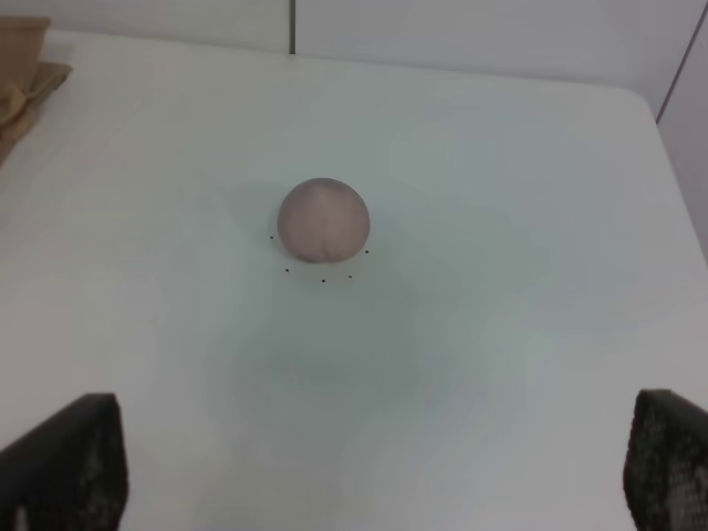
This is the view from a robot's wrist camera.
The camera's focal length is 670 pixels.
1. Give a pixel on the bag, and its distance along the optical axis in centimetres.
(21, 65), 60.9 cm
2. At what distance from the camera does the point at (143, 294) appear?
48.3 cm.
3. Report the depth value at the point at (391, 428).
42.2 cm.
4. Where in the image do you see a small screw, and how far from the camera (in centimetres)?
Not in frame.
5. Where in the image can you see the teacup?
Not visible.
